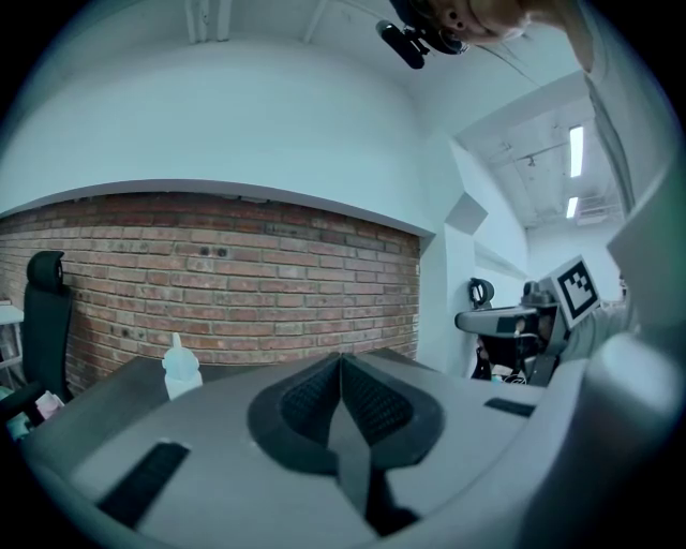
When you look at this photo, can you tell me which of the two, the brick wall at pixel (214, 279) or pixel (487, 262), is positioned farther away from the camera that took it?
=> Pixel (487, 262) is deeper.
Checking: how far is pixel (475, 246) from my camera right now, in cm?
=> Pixel (475, 246) sits about 115.9cm away.
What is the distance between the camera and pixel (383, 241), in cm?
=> Pixel (383, 241) sits about 86.6cm away.
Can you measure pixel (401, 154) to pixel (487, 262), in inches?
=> Roughly 64.2in.
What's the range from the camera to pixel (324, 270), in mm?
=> Looks like 710mm.
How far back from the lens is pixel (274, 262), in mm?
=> 622mm from the camera.
